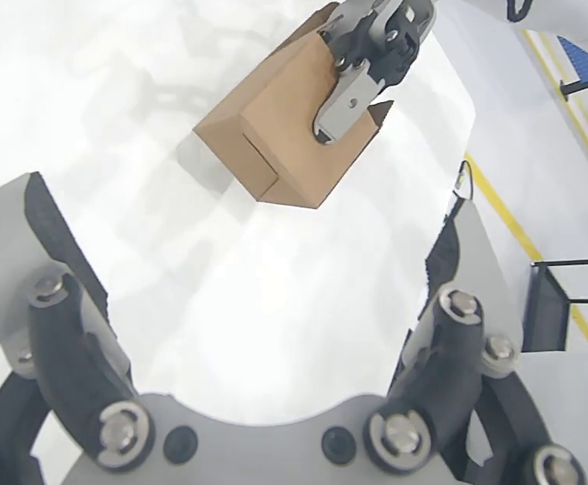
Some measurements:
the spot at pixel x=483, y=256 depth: 10.3 centimetres
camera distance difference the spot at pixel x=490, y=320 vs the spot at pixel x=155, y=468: 3.1 centimetres
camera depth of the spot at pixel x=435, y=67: 59.8 centimetres
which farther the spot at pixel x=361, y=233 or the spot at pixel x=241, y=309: the spot at pixel x=361, y=233
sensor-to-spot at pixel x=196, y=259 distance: 30.9 centimetres
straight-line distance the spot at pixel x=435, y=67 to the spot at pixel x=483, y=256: 60.6 centimetres
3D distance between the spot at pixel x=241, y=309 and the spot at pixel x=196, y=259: 6.2 centimetres
